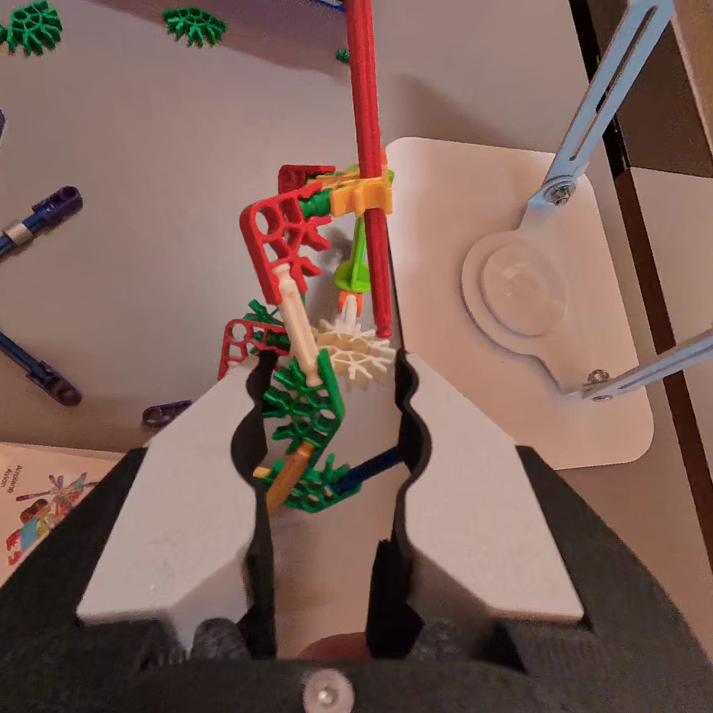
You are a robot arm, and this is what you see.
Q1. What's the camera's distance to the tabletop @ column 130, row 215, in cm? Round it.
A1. 24 cm

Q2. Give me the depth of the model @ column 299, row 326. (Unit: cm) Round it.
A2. 12 cm

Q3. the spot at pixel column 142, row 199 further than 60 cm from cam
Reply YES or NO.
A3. NO

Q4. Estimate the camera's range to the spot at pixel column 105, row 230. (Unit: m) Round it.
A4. 0.23 m

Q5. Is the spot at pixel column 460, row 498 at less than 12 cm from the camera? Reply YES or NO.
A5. YES

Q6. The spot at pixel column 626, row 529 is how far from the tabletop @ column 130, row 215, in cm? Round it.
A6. 34 cm

